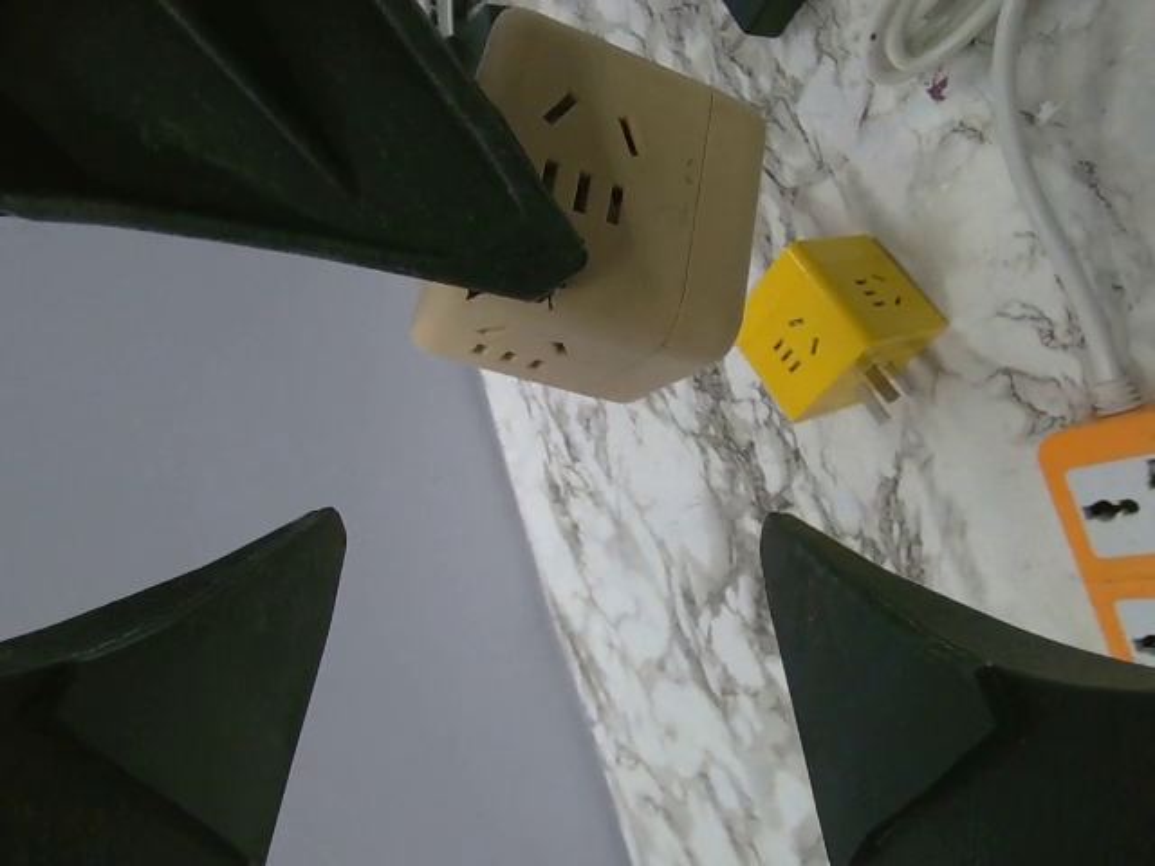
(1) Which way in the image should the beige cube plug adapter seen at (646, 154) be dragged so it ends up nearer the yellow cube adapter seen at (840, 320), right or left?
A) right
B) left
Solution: A)
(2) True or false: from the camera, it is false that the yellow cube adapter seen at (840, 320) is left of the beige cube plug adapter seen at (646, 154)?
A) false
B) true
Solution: B)
